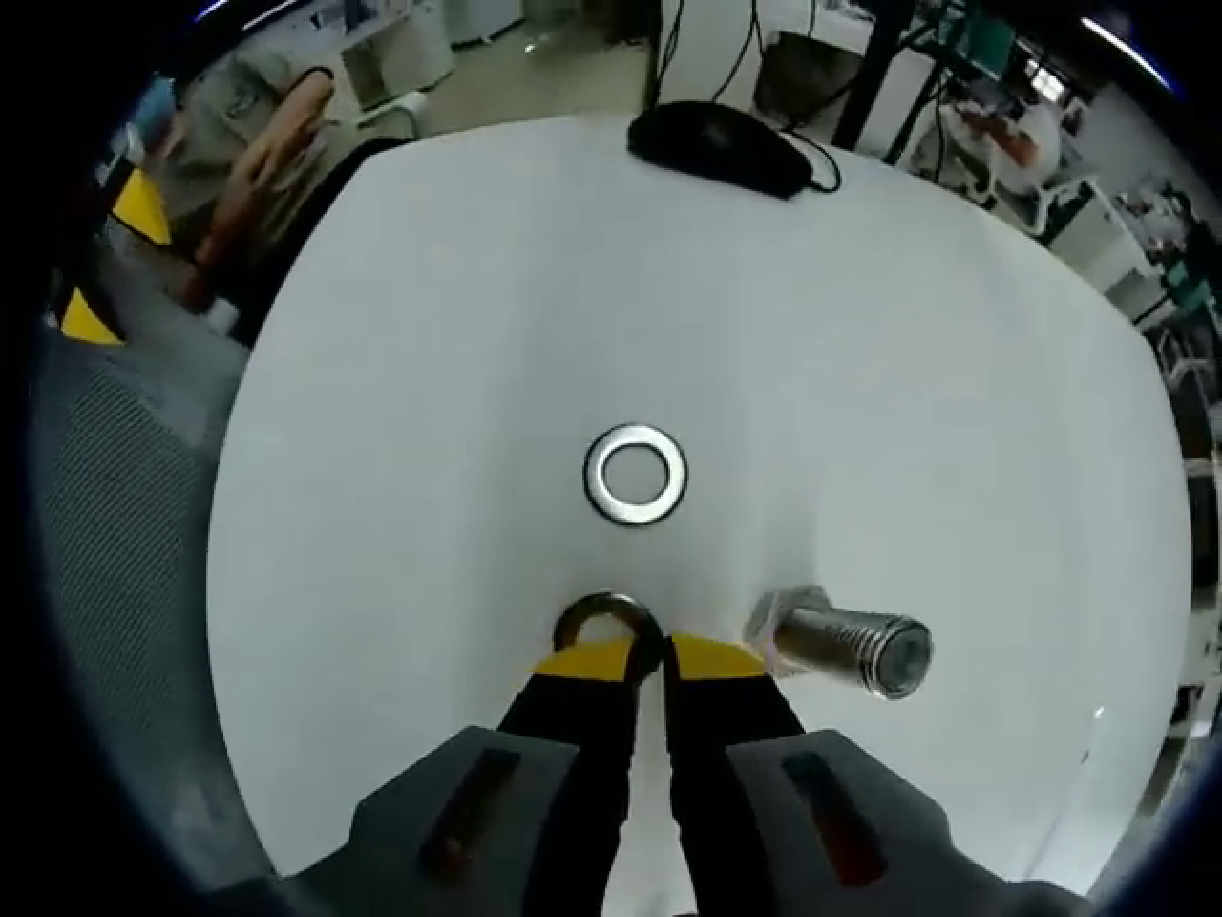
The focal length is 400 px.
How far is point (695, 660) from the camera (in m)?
0.089
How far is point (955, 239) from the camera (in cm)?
20.1
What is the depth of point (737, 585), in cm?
13.2
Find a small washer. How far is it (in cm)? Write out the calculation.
Position in the image: (634, 434)
Edge pixels: (585, 474), (686, 474)
Size in pixels = 686 - 585 = 101 px
Actual size ≈ 3.6 cm
Distance = focal length * actual size / size in pixels = 400 * 3.6 / 101 = 14.3 cm
